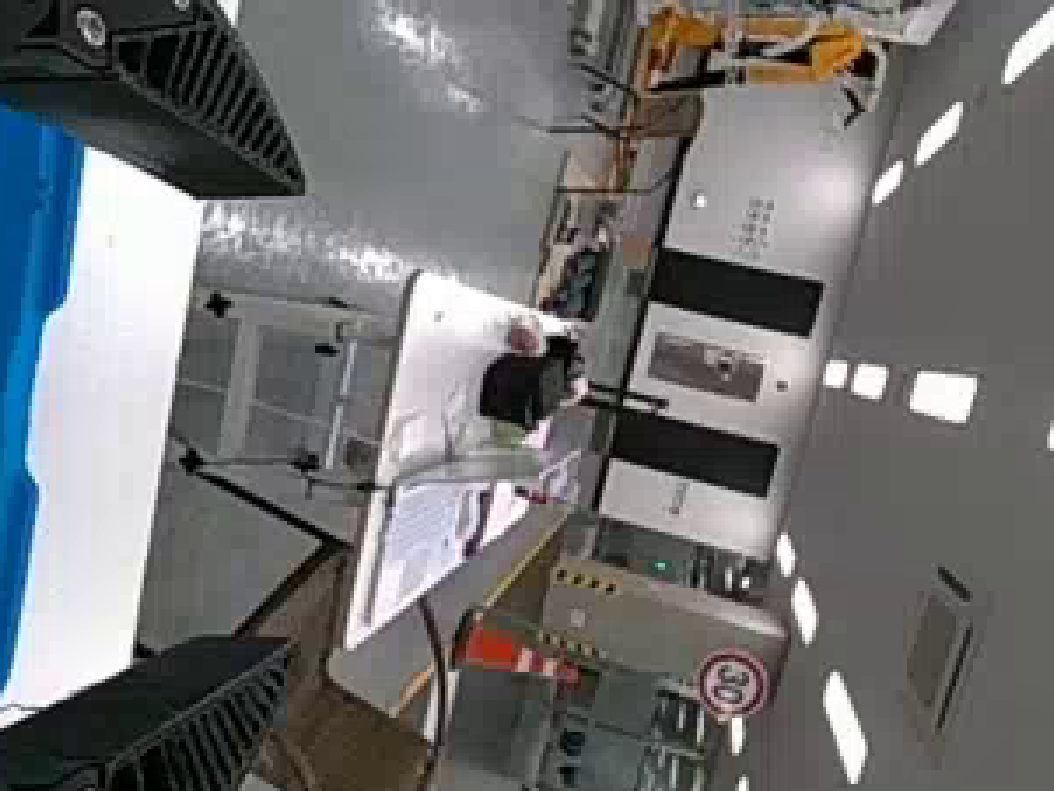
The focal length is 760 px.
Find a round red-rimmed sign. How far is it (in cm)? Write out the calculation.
Pixel: (733, 673)
Edges: (702, 686), (768, 686)
Span in the image = 768 - 702 = 66 px
Real span ~ 43.4 cm
Depth = focal length * real span / span in the image = 760 * 43.4 / 66 = 499.8 cm
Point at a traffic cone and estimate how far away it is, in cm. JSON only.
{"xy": [495, 652], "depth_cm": 488.8}
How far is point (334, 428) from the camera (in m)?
2.27
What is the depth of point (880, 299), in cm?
735.6
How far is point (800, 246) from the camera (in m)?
8.78
